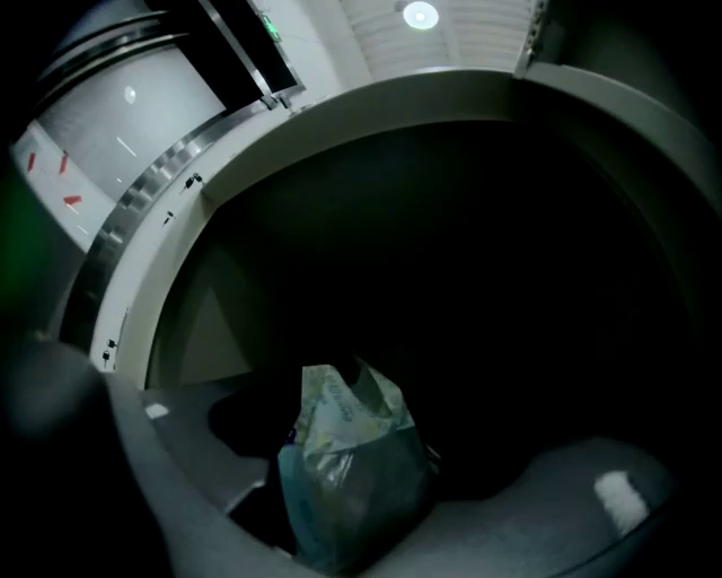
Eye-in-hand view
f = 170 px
Query: how far away is the spot at pixel (x=230, y=178) from the camera in this shot
In cm, please. Just the number.
Result: 10.6
Query: The spot at pixel (x=255, y=325) and the spot at pixel (x=247, y=184): which is further from the camera?
Result: spot at pixel (x=255, y=325)
Query: Work out how much farther the spot at pixel (x=236, y=367) lies from the camera than the spot at pixel (x=283, y=142) does. In cm, please. Just the number.
Result: 6.7
Query: Quick check: how far is the spot at pixel (x=236, y=367) from the spot at pixel (x=221, y=338)? In cm, please. Just the number.
Result: 3.7
Query: Judging by depth only, is the spot at pixel (x=379, y=131) nearer to the viewer than the spot at pixel (x=221, y=338)? Answer yes or no.
Result: yes
